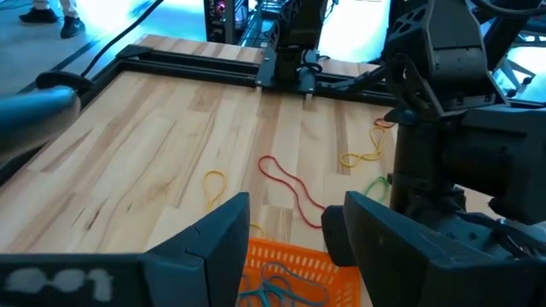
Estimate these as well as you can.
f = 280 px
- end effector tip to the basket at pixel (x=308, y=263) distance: 0.216 m
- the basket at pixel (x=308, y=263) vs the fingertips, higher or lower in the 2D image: lower
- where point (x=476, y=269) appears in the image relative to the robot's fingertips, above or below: below
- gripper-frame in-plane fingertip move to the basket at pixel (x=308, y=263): right: 0.026 m and down: 0.156 m
